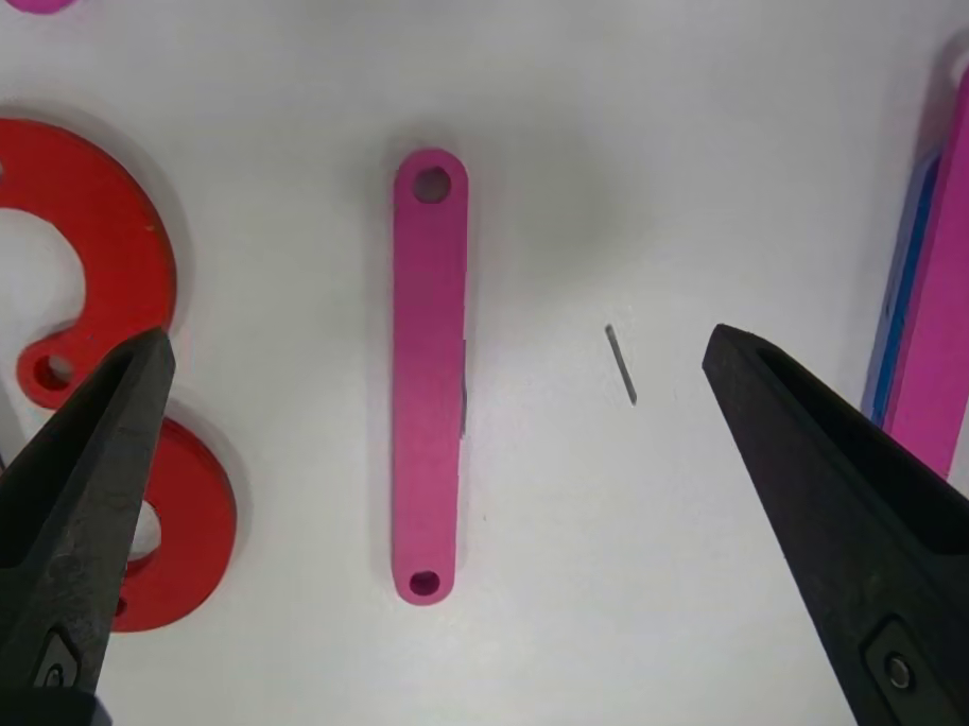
I'm about to grab the slanted pink strip at (429, 370). How wide is it?
0.019 m
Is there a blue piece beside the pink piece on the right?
Yes, a blue piece sits right beside it.
distance from camera to the red arcs at (92, 265)?
0.162 m
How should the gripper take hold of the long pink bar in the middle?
Grip it by its long sides.
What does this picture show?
A dark two-fingered gripper is over a white surface holding a pink bar with a hole at each end, curved red pieces on the left, and pink and blue pieces on the right.
How far away from the viewer does the slanted pink strip at (429, 370) sit?
0.175 m
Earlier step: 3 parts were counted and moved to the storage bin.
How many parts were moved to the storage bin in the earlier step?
In the earlier step, 3 parts were moved to the storage bin.
